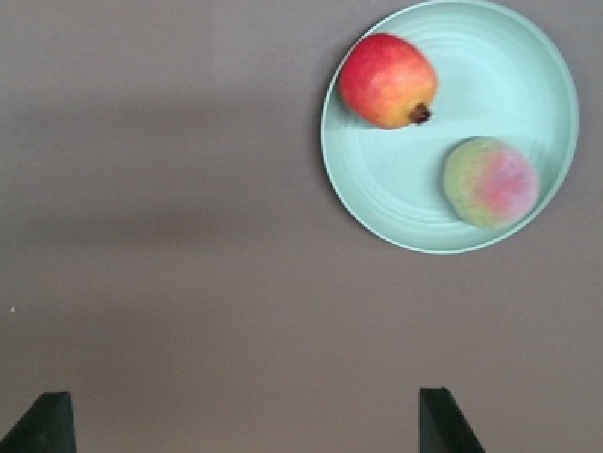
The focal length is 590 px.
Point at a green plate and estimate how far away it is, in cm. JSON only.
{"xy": [505, 78], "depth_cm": 52.2}
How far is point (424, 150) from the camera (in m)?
0.536
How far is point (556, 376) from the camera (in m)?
0.579
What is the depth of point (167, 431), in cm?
59.6
